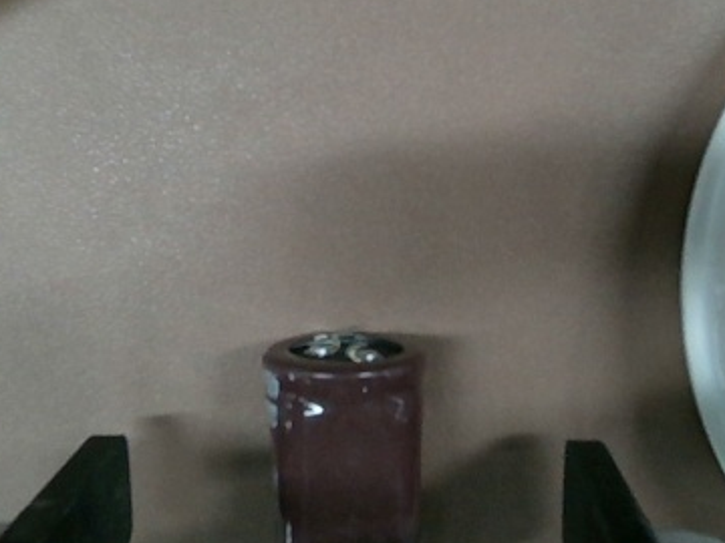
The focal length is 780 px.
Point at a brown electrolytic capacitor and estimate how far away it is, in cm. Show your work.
Position in the image: (341, 389)
Edge pixels: (278, 499), (419, 499)
Size in the image = 419 - 278 = 141 px
Real size ≈ 2.4 cm
Distance = focal length * real size / size in the image = 780 * 2.4 / 141 = 13.3 cm
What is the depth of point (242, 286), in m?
0.158
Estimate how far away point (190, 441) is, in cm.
15.9
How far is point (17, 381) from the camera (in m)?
0.160
